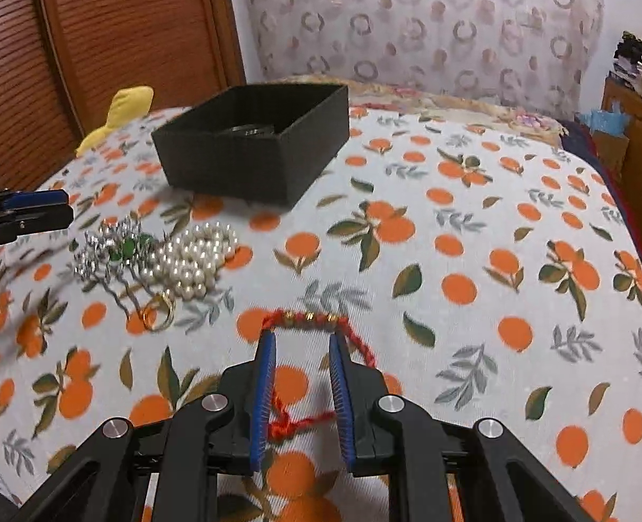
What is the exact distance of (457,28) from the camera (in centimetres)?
145.4

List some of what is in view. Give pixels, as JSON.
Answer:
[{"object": "red braided cord bracelet", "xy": [310, 322]}, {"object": "gold ring", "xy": [159, 317]}, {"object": "wooden sliding door", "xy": [13, 36]}]

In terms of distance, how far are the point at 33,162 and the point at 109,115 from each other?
0.345 metres

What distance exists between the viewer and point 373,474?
6.6 cm

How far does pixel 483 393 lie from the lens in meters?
0.127

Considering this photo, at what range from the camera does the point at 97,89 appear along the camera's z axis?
708 millimetres

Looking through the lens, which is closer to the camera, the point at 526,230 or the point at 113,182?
the point at 526,230

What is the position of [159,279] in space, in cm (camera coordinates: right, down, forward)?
(-10.4, 1.2, 19.1)

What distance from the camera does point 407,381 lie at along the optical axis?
0.136 meters

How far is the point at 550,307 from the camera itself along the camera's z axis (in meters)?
0.153

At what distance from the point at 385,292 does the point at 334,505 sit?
0.110m

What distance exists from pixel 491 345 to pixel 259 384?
11.7 centimetres

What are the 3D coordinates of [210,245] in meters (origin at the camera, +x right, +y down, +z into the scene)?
(-0.068, -0.010, 0.191)

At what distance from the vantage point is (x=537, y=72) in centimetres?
139.8

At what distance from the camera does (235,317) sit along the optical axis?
0.168m

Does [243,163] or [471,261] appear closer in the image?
[471,261]

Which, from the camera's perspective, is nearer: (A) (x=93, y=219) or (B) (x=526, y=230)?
(B) (x=526, y=230)

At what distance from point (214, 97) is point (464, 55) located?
6.368ft
